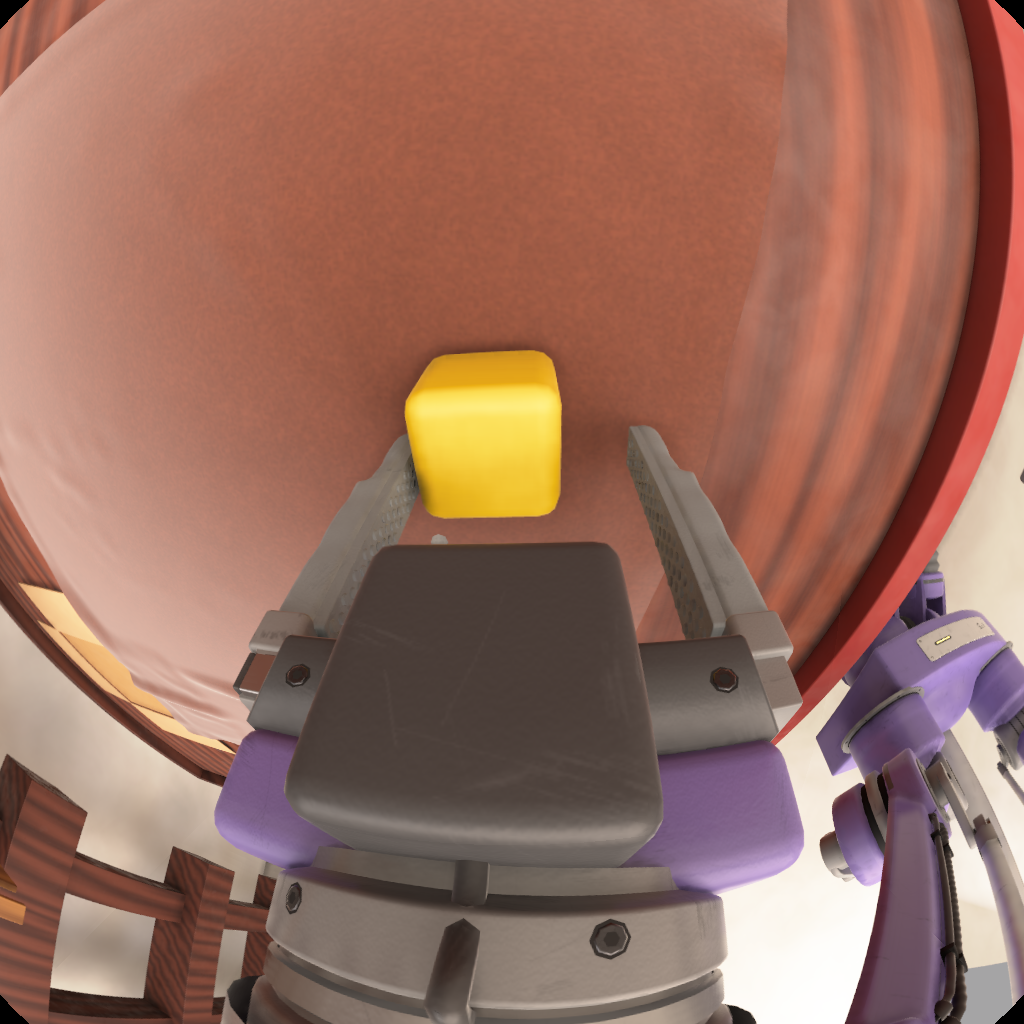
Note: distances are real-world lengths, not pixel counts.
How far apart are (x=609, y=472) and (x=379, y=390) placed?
11.0 centimetres

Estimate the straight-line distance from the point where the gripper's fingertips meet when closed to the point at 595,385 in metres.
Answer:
0.039

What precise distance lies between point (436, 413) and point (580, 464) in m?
0.087

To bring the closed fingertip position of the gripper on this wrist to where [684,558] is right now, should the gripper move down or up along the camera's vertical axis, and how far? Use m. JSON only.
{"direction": "down", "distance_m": 0.037}

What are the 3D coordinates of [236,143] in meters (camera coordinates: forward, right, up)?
(0.098, -0.111, 0.148)

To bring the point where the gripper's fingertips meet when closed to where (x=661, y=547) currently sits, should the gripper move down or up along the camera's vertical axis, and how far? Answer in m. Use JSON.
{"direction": "down", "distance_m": 0.036}

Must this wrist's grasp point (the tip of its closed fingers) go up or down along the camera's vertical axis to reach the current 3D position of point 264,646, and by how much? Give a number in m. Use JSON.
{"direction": "down", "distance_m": 0.053}

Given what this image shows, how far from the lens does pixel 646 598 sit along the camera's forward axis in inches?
9.74

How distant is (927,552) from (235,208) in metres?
0.440

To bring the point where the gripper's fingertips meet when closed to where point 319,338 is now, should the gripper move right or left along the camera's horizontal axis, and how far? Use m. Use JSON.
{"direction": "left", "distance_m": 0.087}

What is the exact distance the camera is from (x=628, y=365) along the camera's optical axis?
0.162 meters

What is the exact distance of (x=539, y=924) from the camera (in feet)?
0.077

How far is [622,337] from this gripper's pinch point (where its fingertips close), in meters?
0.059

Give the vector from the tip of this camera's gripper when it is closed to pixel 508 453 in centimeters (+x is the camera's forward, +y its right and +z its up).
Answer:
(-3.5, -0.7, -0.8)

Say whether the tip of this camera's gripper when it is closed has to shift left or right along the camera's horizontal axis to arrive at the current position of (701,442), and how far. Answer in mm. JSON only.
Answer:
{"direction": "right", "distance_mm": 82}

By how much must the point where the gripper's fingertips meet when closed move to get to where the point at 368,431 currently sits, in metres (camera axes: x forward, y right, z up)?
(0.017, -0.071, 0.011)

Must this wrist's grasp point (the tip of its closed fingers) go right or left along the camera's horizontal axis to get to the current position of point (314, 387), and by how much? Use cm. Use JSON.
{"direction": "left", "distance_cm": 9.4}

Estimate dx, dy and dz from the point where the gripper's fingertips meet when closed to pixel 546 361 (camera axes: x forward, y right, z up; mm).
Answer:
(-22, 7, 28)

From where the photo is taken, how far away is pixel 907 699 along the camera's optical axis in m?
0.388

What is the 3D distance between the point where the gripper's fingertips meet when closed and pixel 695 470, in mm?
86
